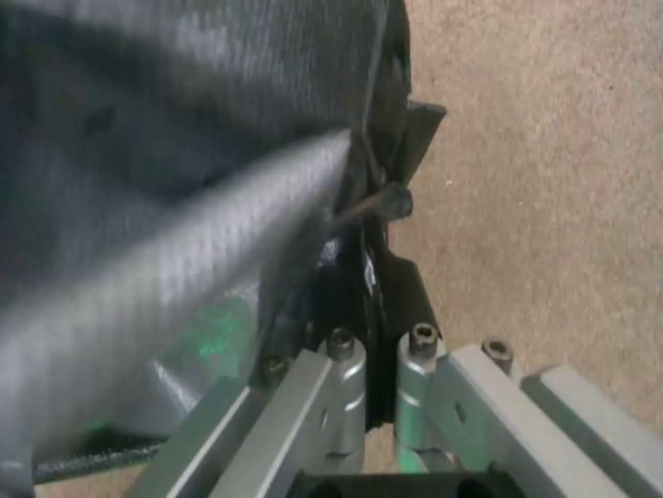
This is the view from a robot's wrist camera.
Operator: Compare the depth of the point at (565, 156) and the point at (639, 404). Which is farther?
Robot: point at (565, 156)
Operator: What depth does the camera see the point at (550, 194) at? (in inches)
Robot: 13.0
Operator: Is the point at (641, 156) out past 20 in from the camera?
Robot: no
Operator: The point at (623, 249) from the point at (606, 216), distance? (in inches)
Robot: 1.1
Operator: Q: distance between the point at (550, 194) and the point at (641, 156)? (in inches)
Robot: 3.6
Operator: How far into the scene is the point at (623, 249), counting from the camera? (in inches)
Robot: 12.1
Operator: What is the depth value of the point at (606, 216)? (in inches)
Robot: 12.5
